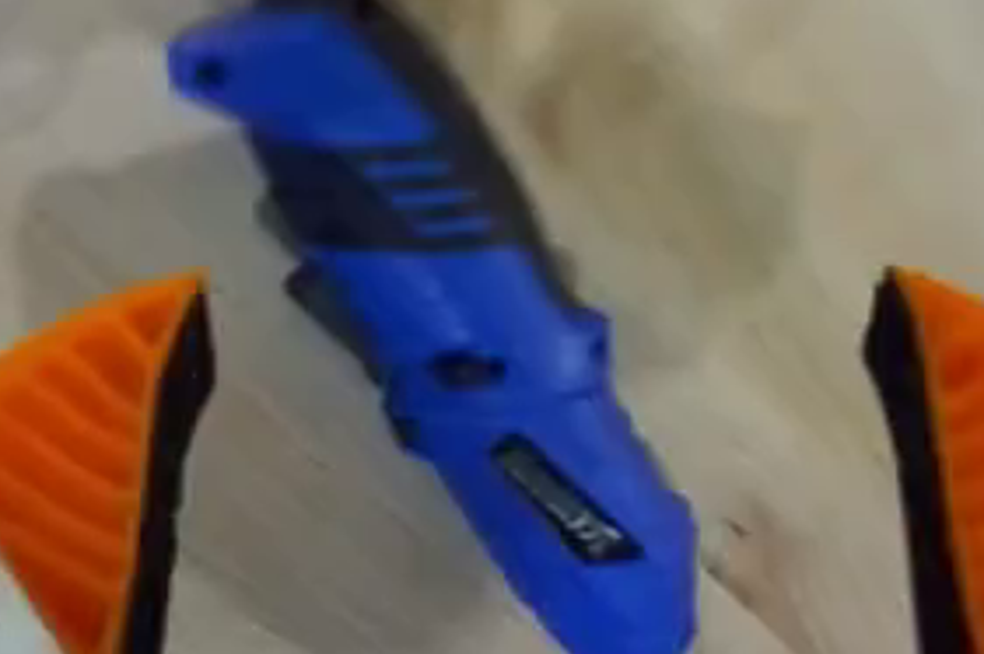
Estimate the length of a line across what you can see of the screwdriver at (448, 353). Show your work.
Actual size ≈ 4.7 cm
Endpoints: (383, 396), (559, 281)
Size in pixels = √((559 - 383)² + (396 - 281)²) = 210 px
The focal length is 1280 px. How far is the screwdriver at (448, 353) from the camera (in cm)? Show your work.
Distance = focal length · actual size / size in pixels = 1280 · 4.7 / 210 = 28.6 cm
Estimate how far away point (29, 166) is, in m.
0.28
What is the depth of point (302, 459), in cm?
32.3
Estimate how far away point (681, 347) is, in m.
0.35
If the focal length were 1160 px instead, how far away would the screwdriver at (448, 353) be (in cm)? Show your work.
Distance = focal length · actual size / size in pixels = 1160 · 4.7 / 210 = 26.0 cm
